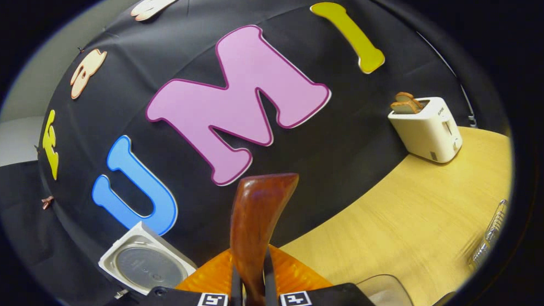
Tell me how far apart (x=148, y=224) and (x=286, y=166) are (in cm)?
44.5

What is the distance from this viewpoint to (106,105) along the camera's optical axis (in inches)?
12.59

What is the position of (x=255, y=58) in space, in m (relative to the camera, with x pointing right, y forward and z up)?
(-0.028, 0.345, 0.247)

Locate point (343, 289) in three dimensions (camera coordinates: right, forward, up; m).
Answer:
(0.040, 0.056, -0.074)

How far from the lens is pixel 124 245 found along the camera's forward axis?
8.94 inches

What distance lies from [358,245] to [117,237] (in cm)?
77.5

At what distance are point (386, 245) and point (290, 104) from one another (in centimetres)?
43.3

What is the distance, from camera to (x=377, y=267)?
0.247m

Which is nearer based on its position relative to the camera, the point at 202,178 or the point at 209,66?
the point at 209,66

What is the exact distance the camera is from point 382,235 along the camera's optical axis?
32.4 centimetres

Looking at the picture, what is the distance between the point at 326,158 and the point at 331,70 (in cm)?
25.7

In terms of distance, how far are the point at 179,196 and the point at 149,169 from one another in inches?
4.56

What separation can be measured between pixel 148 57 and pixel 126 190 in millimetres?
431

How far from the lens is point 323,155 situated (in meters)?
0.440

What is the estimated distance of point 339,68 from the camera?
38.0 centimetres

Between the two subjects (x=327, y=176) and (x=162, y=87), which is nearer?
(x=162, y=87)

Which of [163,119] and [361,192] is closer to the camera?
[163,119]

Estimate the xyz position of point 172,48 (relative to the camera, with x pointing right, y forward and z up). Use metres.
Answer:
(-0.236, 0.320, 0.316)

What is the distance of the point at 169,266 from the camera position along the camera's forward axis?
26.4 cm

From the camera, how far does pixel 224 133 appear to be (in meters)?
0.376

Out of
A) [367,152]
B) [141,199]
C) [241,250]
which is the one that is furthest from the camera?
[367,152]

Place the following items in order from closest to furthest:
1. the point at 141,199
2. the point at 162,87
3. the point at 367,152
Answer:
the point at 162,87
the point at 141,199
the point at 367,152

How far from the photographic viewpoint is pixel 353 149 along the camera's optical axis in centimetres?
45.3
